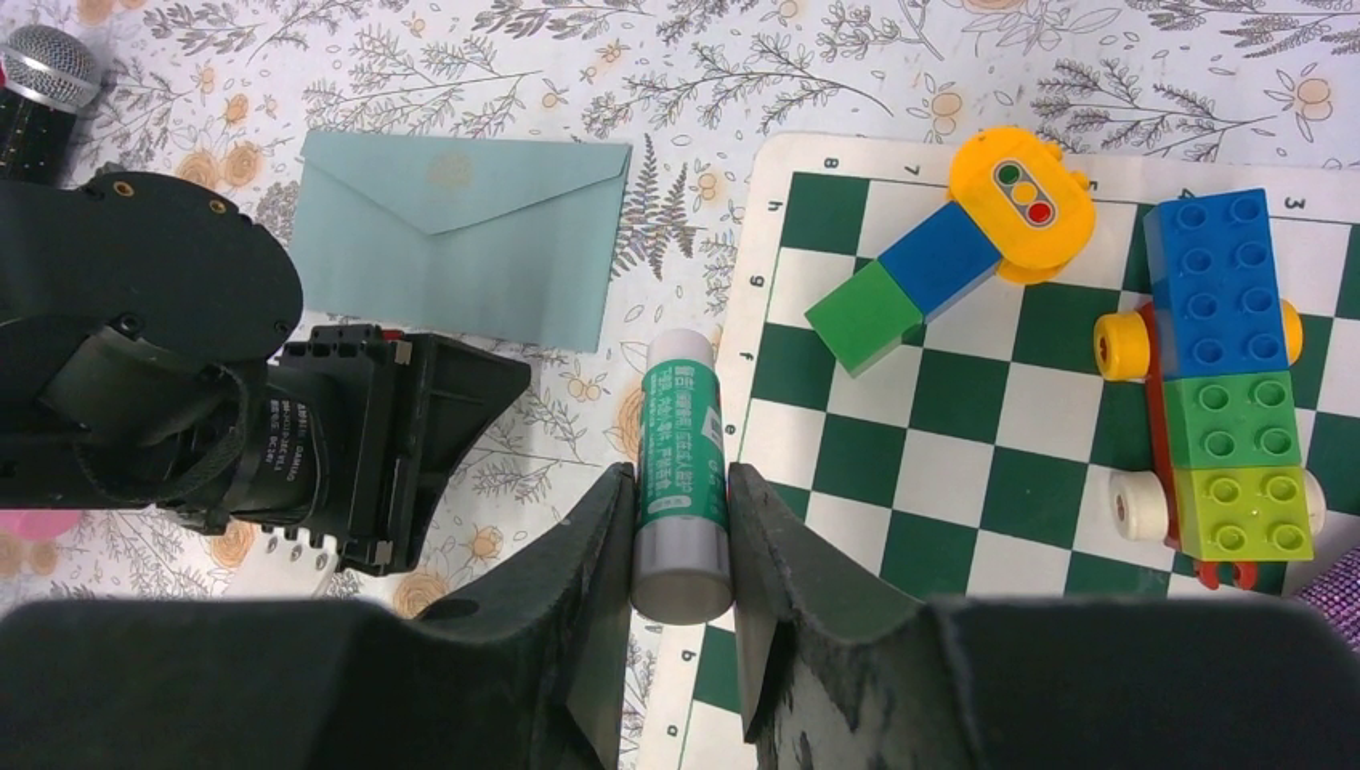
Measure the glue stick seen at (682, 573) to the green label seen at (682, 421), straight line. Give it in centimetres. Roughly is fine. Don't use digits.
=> four centimetres
